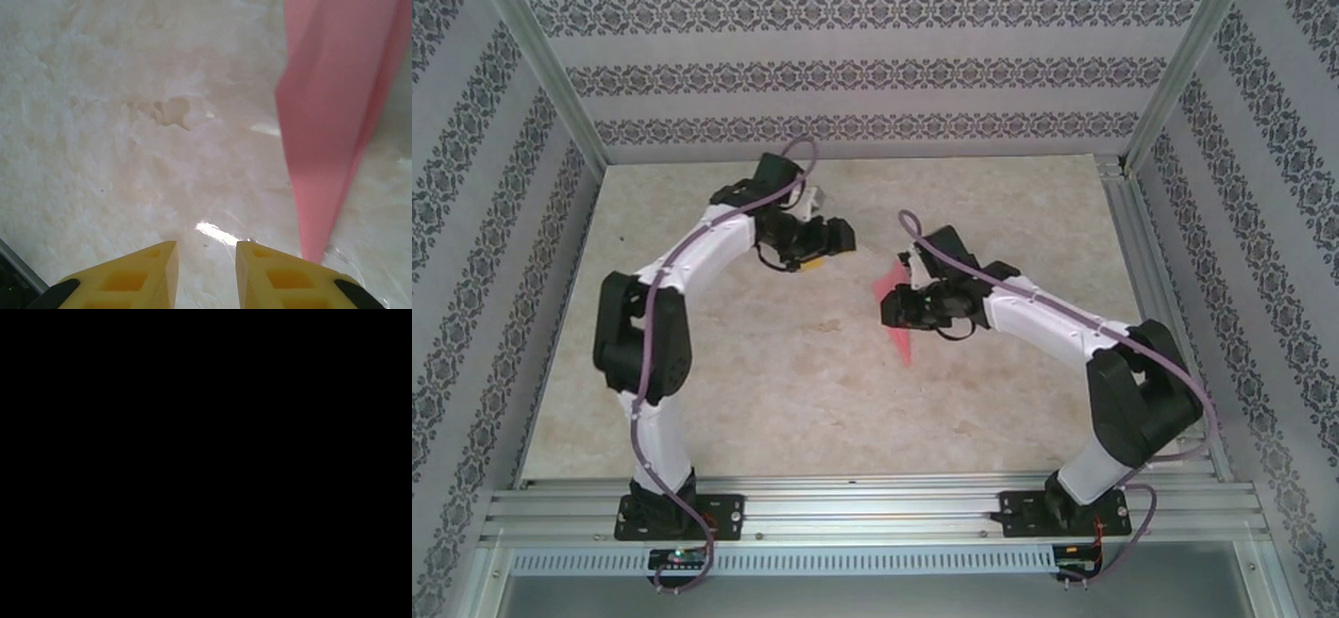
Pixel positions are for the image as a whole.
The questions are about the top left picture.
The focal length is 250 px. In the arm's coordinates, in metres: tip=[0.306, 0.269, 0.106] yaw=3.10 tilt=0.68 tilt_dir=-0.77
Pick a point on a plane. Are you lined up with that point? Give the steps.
Plane: at (332, 122)
Where the gripper would land if it went straight down: (278, 205)
Error right in the picture ≈ 0.033 m
Error up in the picture ≈ 0.055 m
Picture right, in the arm's axes = (cos(yaw), sin(yaw)) = (cos(3.10), sin(3.10)) = (-0.999, 0.042)
Picture up, in the arm's axes = (-sin(yaw), cos(yaw)) = (-0.042, -0.999)
Move = error right × picture right + error up × picture up = 0.033 × (-0.999, 0.042) + 0.055 × (-0.042, -0.999) = (-0.035, -0.054) m
Target = tip + move = (0.306, 0.269) + (-0.035, -0.054) = (0.271, 0.215) m
Length of the move = √((-0.035)² + (-0.054)²) = 0.064 m
Lined up (within 0.02 m)? 0.064 ≥ 0.02, so no
